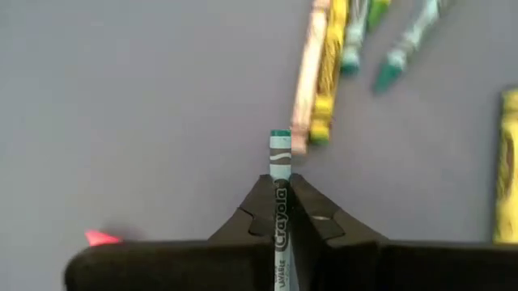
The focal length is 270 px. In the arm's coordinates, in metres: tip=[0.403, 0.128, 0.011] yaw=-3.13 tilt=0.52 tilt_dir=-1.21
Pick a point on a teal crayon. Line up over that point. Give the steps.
Teal crayon: at (281, 153)
Where the gripper would land: (287, 187)
Gap right in the image ≈ -0.001 m
Gap up in the image ≈ 0.014 m
Image right, in the arm's axes = (cos(yaw), sin(yaw)) = (cos(-3.13), sin(-3.13)) = (-1.000, -0.012)
Image up, in the arm's axes = (-sin(yaw), cos(yaw)) = (0.012, -1.000)
Move = gap right · image right + gap up · image up = -0.001 · (-1.000, -0.012) + 0.014 · (0.012, -1.000) = (0.001, -0.014) m
New position = tip + move = (0.403, 0.128) + (0.001, -0.014) = (0.404, 0.114) m
Length of the move = √(0.001² + (-0.014)²) = 0.014 m
Lined up already (within 0.02 m)? 0.014 < 0.02, so yes
